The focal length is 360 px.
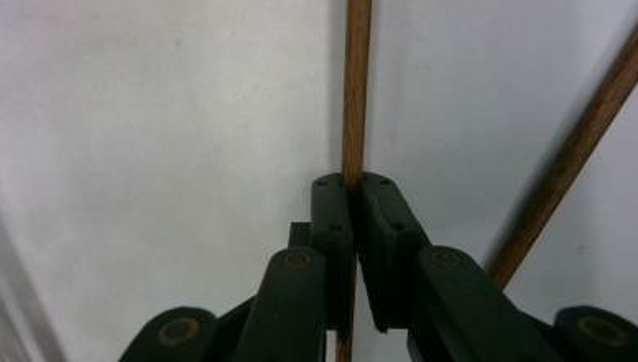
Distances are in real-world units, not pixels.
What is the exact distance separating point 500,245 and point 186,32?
0.115 meters

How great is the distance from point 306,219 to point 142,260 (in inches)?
2.18

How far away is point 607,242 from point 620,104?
0.044 metres

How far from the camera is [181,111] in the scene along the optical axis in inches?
4.10

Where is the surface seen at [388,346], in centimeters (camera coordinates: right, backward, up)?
(2.4, -12.1, -5.6)

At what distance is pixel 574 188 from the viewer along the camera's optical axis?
0.357ft

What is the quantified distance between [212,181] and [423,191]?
0.211 ft

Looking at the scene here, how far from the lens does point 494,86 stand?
10.2 centimetres

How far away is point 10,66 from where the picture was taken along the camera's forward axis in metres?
0.101

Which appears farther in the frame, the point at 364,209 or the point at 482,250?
the point at 482,250

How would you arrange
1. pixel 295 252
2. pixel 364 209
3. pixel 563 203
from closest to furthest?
pixel 295 252 < pixel 364 209 < pixel 563 203

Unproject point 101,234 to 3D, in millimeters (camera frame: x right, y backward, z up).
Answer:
(-69, -114, -17)

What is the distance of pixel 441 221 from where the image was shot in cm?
11.2

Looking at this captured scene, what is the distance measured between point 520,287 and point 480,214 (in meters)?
0.030

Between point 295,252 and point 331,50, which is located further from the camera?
point 331,50

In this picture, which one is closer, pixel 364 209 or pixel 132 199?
pixel 364 209

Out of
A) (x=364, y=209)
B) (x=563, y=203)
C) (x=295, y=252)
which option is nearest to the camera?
(x=295, y=252)

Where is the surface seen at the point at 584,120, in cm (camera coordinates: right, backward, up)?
(7.8, -10.4, 1.8)

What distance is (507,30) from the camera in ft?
0.322

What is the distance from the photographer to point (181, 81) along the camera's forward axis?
10.2 cm

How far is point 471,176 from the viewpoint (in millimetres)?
108

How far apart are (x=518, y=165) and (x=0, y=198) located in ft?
0.525

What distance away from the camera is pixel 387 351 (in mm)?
122
